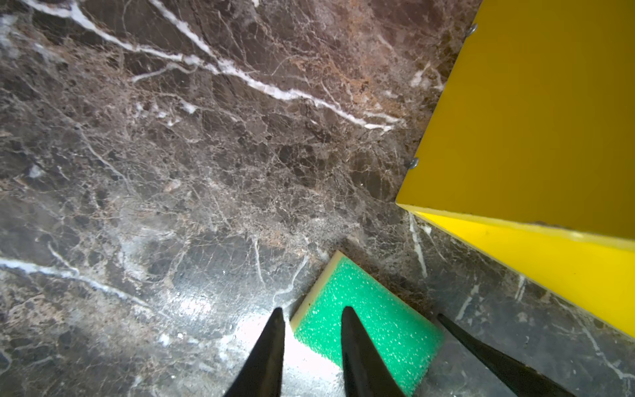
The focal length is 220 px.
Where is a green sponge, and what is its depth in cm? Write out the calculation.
Position in the image: (406, 338)
Edge pixels: (310, 290), (427, 368)
Apparent size = √((427 − 310)² + (368 − 290)²) = 141 px
Actual size ≈ 11.0 cm
Depth = focal length × actual size ÷ apparent size = 220 × 11.0 ÷ 141 = 17.2 cm
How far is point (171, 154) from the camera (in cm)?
16.5
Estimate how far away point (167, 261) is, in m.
0.167
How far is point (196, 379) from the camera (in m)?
0.173
